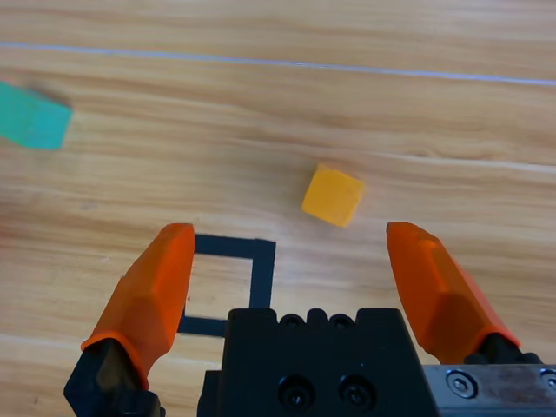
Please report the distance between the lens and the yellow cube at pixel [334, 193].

Around 27.6 centimetres.

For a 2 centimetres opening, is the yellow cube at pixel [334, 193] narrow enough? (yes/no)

No

